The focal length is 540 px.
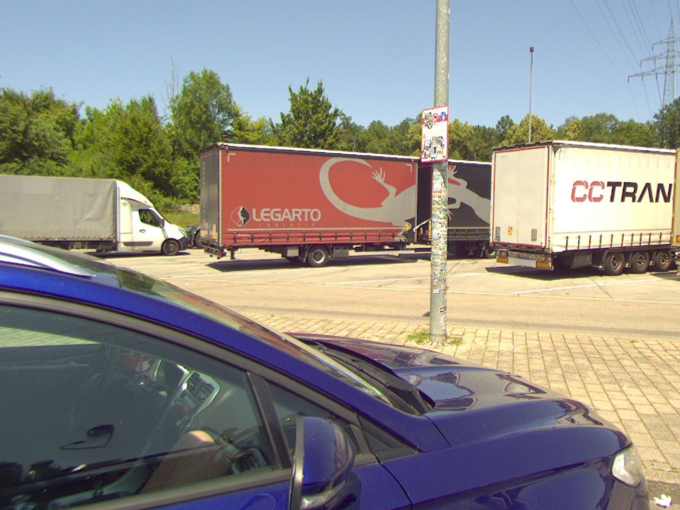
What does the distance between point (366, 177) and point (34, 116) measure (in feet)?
104

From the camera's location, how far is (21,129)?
3759 cm

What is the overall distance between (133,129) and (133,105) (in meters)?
1.88

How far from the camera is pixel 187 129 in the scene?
133 ft

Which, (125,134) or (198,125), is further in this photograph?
(198,125)

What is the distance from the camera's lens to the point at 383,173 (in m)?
20.2

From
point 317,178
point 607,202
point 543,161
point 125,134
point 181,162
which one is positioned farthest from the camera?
point 181,162

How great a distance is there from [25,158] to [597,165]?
3589 centimetres

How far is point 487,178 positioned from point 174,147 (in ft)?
110

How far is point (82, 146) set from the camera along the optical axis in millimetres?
42776

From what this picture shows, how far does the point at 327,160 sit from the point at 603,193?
925 centimetres

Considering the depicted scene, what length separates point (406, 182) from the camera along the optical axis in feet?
68.0

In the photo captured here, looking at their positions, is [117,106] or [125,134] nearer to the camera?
[125,134]

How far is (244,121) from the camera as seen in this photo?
43269 mm

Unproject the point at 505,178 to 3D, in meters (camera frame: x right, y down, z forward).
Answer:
(5.31, -2.37, 16.94)

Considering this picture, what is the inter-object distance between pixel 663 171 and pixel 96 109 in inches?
1672

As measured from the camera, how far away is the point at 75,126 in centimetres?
4439

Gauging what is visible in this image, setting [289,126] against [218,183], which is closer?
[218,183]

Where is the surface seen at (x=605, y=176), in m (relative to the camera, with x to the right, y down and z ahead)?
(8.37, -2.38, 16.51)

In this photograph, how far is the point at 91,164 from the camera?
38468mm

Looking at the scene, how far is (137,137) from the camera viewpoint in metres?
37.8

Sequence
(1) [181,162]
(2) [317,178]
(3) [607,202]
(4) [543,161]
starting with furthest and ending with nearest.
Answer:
(1) [181,162] > (2) [317,178] > (3) [607,202] > (4) [543,161]

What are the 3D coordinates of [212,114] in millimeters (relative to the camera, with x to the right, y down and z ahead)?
(-9648, -10294, 41257)
